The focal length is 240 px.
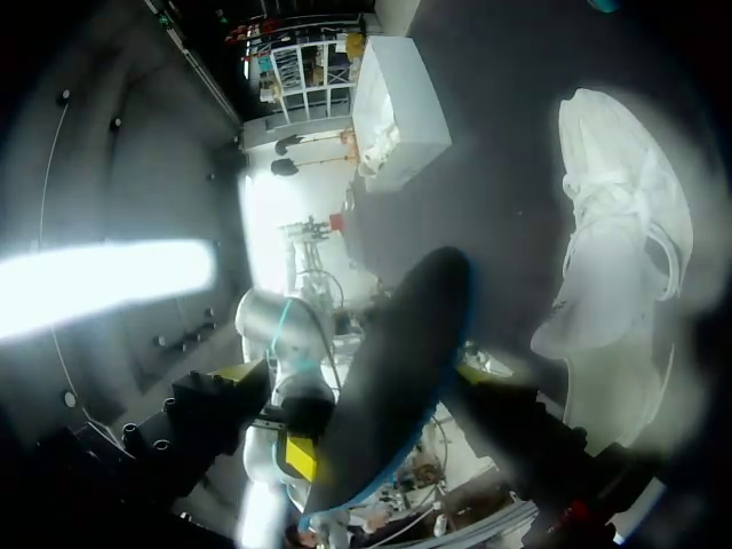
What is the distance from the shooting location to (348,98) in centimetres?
411.0

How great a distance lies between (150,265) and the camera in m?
1.718

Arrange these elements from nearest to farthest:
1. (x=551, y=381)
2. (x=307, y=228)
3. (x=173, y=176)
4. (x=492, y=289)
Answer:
(x=551, y=381)
(x=492, y=289)
(x=307, y=228)
(x=173, y=176)

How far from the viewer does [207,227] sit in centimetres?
392.6

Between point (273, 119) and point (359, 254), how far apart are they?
4496 mm

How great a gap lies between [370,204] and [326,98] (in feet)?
13.893

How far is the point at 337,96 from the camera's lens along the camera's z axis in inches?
158.72

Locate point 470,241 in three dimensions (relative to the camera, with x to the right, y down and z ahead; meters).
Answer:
(0.197, -0.062, 0.386)

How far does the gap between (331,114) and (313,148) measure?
904mm

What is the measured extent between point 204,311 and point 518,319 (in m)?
4.316

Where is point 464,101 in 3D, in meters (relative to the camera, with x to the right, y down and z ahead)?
(0.167, -0.275, 0.275)

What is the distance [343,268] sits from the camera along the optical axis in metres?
4.548

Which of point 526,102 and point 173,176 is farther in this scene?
point 173,176

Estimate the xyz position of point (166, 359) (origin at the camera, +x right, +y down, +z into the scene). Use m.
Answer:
(-2.264, 0.976, 2.068)

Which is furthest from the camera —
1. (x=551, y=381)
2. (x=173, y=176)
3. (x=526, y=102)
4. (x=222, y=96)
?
(x=222, y=96)

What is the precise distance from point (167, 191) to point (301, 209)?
2685 mm

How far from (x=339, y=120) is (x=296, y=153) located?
1199mm

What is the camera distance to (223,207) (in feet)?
14.930

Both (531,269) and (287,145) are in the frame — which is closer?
(531,269)

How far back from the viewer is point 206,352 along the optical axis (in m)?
2.799

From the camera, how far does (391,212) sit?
844 millimetres

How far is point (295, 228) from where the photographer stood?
5.599 feet

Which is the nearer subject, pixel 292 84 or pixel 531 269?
pixel 531 269
